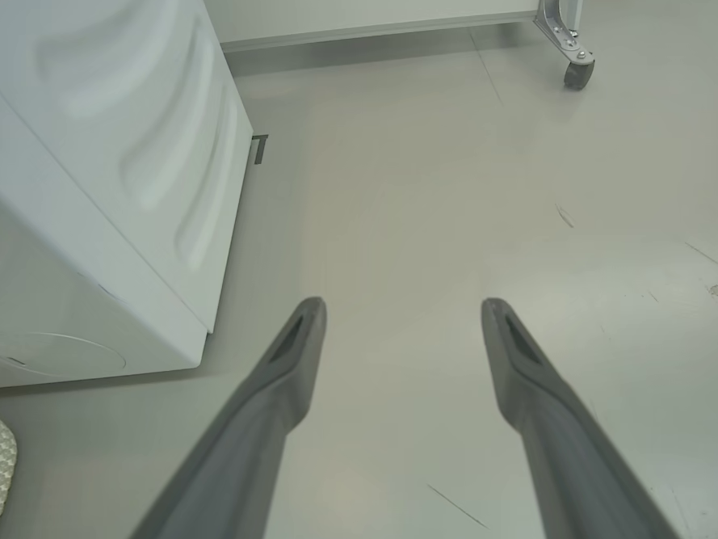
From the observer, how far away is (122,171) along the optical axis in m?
0.360

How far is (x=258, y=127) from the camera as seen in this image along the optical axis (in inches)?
32.56

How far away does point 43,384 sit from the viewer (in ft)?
1.611

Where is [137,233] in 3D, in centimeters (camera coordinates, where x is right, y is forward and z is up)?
(-19.7, 36.7, 3.1)

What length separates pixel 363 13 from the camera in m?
0.847

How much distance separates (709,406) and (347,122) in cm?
71.1

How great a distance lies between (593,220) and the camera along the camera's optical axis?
1.801ft

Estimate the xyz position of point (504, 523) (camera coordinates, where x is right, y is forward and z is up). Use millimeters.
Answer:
(131, 332, -231)

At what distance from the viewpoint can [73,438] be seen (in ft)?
1.451

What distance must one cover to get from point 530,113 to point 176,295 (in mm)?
670

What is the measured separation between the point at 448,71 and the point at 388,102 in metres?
0.165

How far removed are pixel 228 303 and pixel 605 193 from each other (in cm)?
56.7

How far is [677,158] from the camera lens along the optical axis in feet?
1.987

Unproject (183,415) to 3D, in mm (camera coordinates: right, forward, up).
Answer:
(-198, 444, -164)

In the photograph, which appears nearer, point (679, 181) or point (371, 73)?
point (679, 181)

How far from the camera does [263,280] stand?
1.847 feet

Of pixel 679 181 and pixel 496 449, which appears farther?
pixel 679 181

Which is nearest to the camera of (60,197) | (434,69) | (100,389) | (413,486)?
(60,197)

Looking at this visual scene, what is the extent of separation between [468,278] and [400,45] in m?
0.712

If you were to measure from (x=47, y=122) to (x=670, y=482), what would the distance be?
58.3 centimetres

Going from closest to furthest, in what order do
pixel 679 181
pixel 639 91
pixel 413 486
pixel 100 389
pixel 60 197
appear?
pixel 60 197
pixel 413 486
pixel 100 389
pixel 679 181
pixel 639 91

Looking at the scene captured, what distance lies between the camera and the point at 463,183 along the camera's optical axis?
2.085ft

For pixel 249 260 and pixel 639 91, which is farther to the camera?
pixel 639 91
